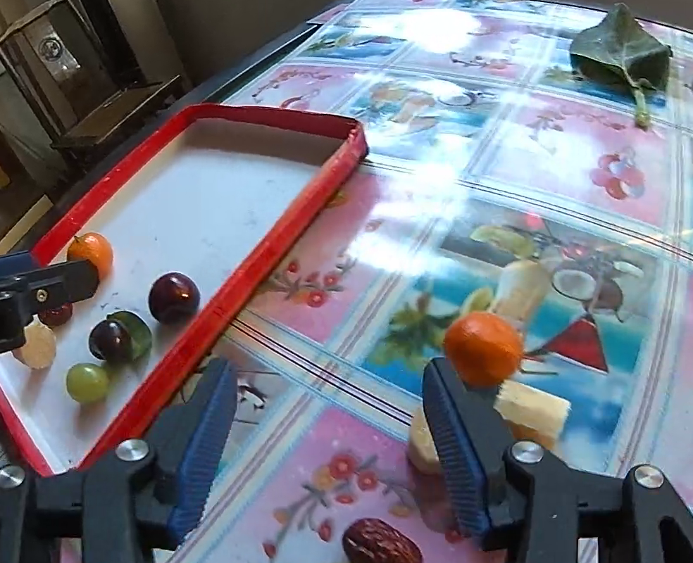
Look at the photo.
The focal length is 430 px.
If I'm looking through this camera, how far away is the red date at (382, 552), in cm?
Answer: 13.0 cm
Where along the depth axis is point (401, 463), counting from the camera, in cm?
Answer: 16.7 cm
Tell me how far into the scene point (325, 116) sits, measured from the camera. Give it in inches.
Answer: 11.5 in
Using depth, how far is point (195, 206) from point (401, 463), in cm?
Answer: 23.3 cm
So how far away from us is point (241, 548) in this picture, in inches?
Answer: 6.1 in
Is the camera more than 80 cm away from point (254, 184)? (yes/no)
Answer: no
